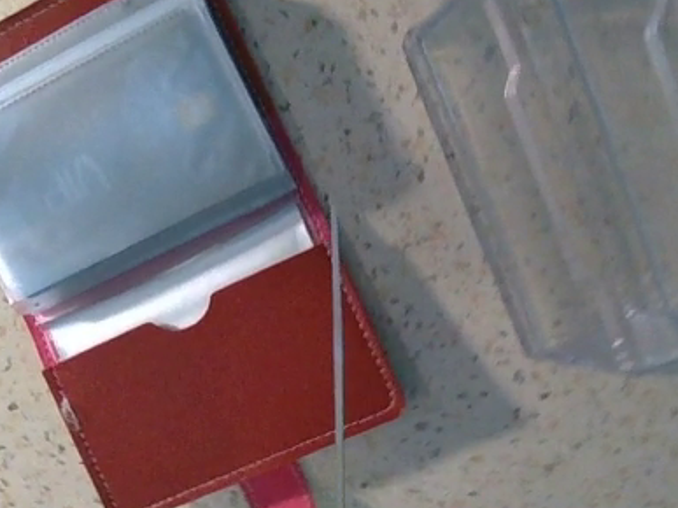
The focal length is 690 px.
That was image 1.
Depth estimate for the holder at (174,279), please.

Estimated at 8.3 in.

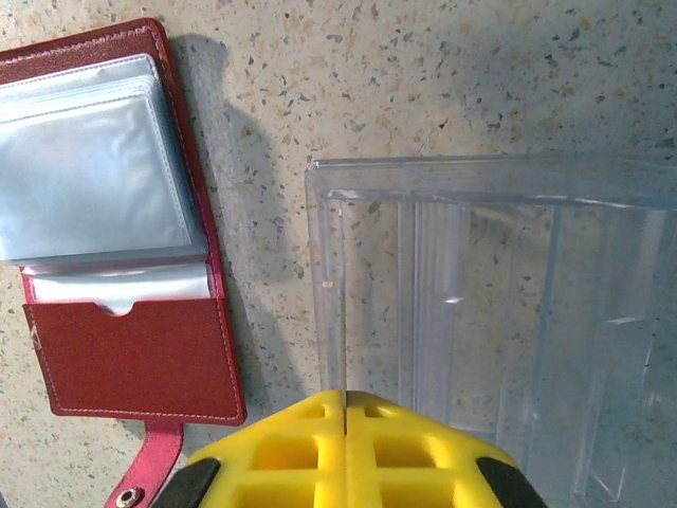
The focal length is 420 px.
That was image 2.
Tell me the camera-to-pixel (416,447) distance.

Depth: 2.8 in.

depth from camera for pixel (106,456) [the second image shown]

It's roughly 8.8 in from the lens.

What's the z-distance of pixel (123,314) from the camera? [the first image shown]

Around 8.4 in.

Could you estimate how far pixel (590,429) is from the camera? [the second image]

5.9 in.

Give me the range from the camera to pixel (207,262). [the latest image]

That's 6.3 in.

